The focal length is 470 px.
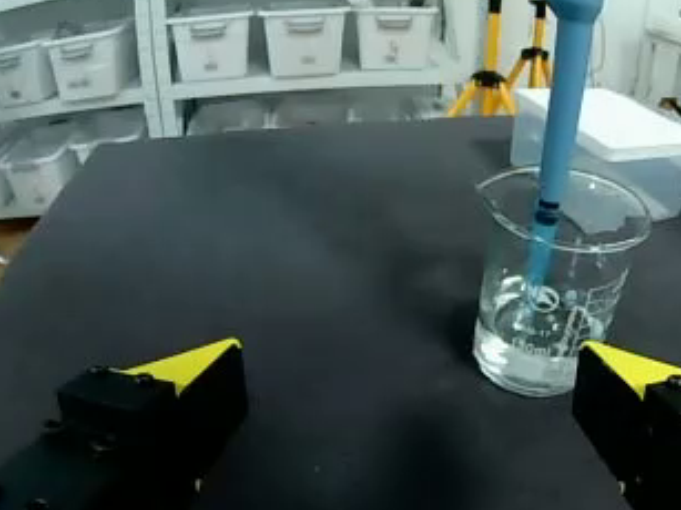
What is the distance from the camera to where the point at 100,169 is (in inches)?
15.74

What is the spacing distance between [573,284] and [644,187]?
184 mm

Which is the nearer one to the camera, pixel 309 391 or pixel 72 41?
pixel 309 391

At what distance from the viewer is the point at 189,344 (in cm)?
22.1

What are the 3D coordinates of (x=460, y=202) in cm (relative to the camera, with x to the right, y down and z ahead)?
(8.5, -3.7, 32.6)

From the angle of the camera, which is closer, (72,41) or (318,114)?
(72,41)

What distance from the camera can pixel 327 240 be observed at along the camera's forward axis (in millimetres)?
295

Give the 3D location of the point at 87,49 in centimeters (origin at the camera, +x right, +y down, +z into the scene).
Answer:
(-87.7, -63.4, 129.7)

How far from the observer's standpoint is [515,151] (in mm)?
362

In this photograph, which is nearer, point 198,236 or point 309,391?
point 309,391

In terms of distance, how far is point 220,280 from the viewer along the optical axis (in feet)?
0.86

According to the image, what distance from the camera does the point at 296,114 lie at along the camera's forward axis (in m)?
1.80

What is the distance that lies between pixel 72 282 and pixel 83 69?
1.44 meters

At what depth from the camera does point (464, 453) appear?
0.545ft

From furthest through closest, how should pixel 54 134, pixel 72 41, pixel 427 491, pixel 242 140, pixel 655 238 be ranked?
1. pixel 54 134
2. pixel 72 41
3. pixel 242 140
4. pixel 655 238
5. pixel 427 491

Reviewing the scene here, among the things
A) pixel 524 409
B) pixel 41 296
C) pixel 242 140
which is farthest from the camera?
pixel 242 140

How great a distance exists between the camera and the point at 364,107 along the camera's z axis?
6.089 ft

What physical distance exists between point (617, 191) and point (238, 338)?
0.19m

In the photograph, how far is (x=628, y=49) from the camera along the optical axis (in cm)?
204.6

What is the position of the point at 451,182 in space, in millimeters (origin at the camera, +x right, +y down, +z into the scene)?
(86, -55, 352)

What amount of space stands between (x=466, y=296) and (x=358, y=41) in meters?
1.49

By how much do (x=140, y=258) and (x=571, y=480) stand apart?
264 mm

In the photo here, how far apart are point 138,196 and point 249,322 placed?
182 mm
